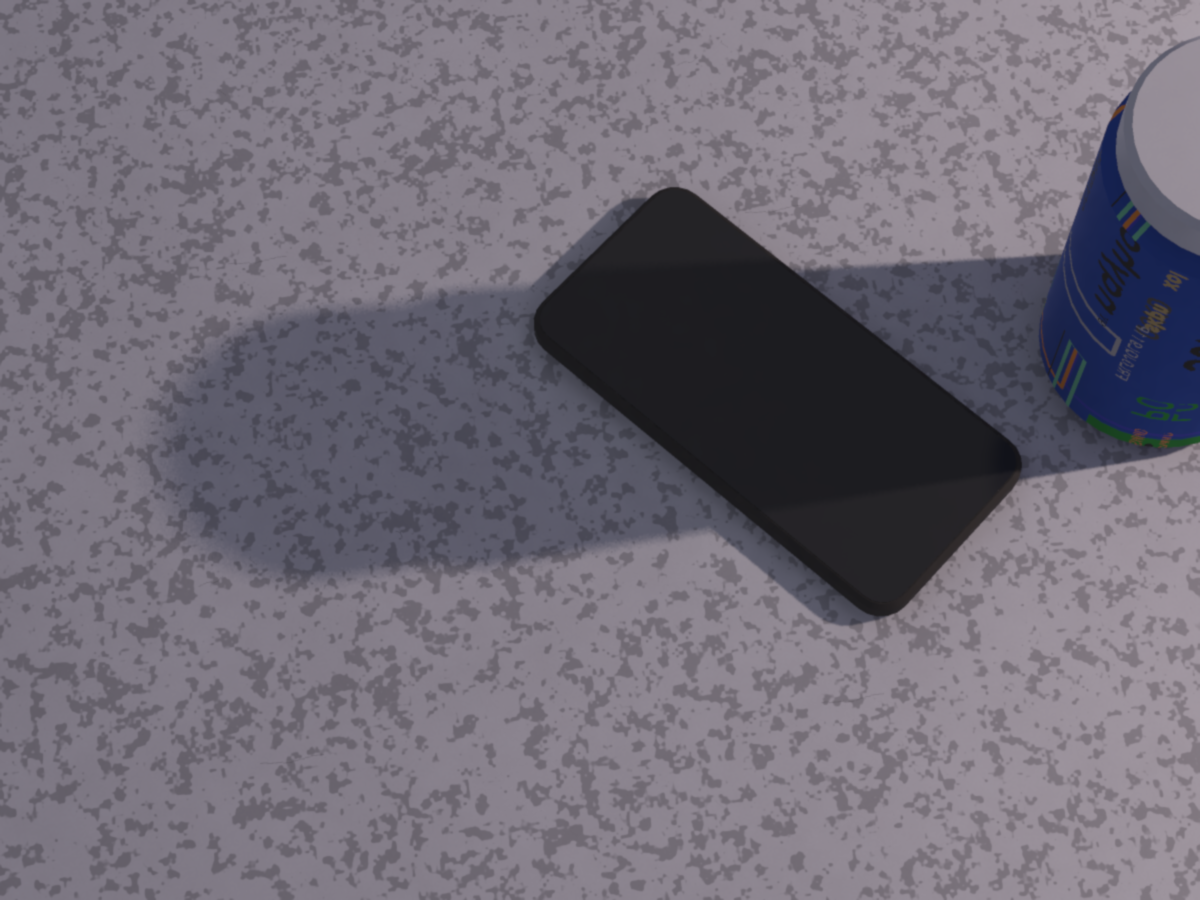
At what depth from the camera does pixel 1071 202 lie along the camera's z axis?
827mm

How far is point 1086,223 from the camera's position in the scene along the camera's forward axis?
725mm

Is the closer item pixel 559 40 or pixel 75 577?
pixel 75 577

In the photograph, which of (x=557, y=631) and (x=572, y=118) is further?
(x=572, y=118)

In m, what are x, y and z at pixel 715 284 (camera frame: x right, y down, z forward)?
(0.036, -0.052, 0.805)

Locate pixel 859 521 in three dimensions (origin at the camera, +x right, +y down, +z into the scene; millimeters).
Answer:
(78, 21, 773)

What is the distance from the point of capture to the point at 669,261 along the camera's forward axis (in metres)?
0.809

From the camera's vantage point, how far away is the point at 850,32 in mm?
853

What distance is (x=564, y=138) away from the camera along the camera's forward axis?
83.6 cm

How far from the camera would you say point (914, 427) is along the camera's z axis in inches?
30.94

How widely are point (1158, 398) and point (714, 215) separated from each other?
5.99 inches

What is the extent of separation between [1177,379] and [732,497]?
0.135 m

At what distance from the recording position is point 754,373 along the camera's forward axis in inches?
31.23

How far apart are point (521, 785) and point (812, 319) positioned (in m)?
0.172

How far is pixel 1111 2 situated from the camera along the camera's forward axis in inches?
33.77

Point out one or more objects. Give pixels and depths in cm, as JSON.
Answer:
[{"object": "phone", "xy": [778, 400], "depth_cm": 78.9}]

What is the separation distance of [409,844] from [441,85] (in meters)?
0.254
